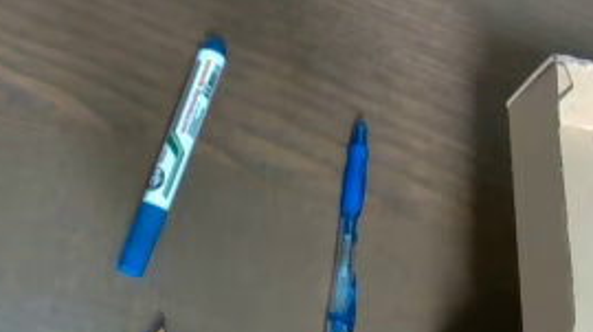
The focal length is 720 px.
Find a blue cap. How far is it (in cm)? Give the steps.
Location: (148, 223)
Opposite edges: (130, 273), (155, 205)
Apparent size = √((155 - 130)² + (273 - 205)²) = 72 px
Physical size ≈ 3.8 cm
Distance = focal length · physical size / apparent size = 720 · 3.8 / 72 = 38.0 cm
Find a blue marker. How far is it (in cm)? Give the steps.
Location: (168, 170)
Opposite edges: (130, 273), (219, 39)
Apparent size = √((219 - 130)² + (273 - 39)²) = 250 px
Physical size ≈ 14.0 cm
Distance = focal length · physical size / apparent size = 720 · 14.0 / 250 = 40.3 cm
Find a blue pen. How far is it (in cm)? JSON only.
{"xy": [339, 328], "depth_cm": 39.6}
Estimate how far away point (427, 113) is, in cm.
42.6
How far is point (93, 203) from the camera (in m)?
0.386
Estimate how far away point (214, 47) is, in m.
0.399
